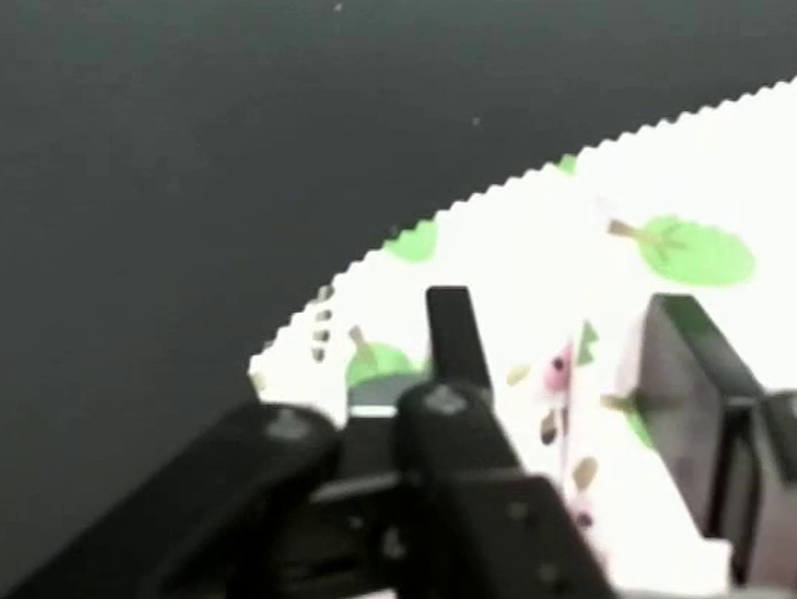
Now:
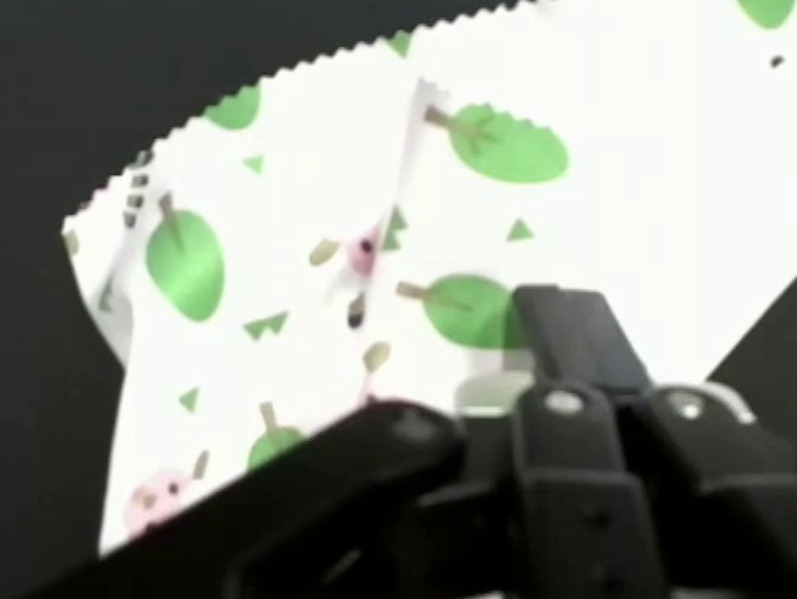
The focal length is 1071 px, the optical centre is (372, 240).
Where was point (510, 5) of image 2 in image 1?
[672, 118]
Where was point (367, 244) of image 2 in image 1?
[559, 362]
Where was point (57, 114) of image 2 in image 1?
[240, 258]
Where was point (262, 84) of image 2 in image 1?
[438, 216]
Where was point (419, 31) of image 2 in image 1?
[584, 152]
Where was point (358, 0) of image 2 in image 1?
[524, 127]
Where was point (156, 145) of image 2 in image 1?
[336, 280]
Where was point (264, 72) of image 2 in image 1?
[440, 206]
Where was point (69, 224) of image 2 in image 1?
[255, 363]
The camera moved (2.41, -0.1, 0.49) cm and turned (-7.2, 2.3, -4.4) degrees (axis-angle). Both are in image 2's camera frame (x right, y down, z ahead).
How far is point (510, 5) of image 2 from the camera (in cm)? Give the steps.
In image 1: (672, 118)
Lens distortion: small
Corrected for the turn = (672, 118) rotated by (7.2, -2.3, 4.4) degrees = (646, 3)
Parallax in x = 646 - 510 = 136 px
Pixels from centre = 646 - 372 = 274 px
Depth = (focal length * move right - pixels from centre * move ahead) / parallax = (1071 * 2.41 - 274 * 0.49) / 136 = (2581.11 - 134.26) / 136 = 2446.85 / 136 = 18.0 cm
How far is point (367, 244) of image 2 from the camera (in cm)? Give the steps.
In image 1: (559, 362)
Lens distortion: small
Corrected for the turn = (559, 362) rotated by (7.2, -2.3, 4.4) degrees = (509, 239)
Parallax in x = 509 - 367 = 142 px
Pixels from centre = 509 - 372 = 137 px
Depth = (focal length * move right - pixels from centre * move ahead) / parallax = (1071 * 2.41 - 137 * 0.49) / 142 = (2581.11 - 67.13) / 142 = 2513.98 / 142 = 17.7 cm
